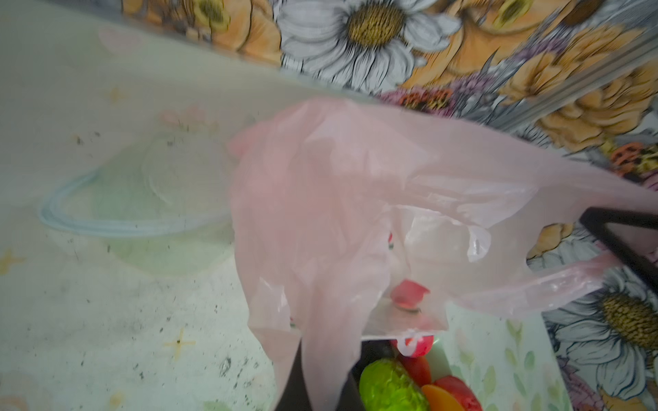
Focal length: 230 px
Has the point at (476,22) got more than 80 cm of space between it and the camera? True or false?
False

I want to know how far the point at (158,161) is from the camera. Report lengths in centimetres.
32.2 cm

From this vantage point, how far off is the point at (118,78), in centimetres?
33.4 cm

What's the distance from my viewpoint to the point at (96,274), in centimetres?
25.9 cm

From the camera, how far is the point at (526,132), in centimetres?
69.7 cm

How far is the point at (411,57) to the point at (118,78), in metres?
0.532 m

